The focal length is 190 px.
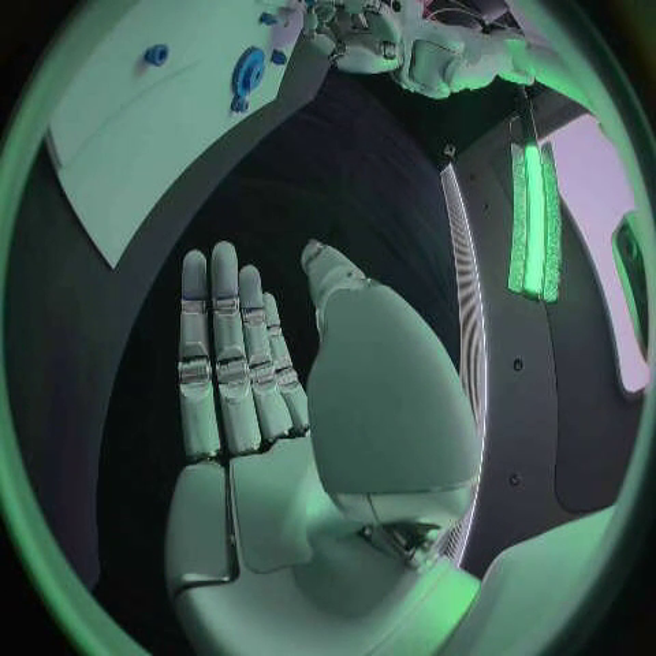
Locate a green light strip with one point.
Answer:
[533, 220]

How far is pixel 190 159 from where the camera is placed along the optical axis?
0.525 feet
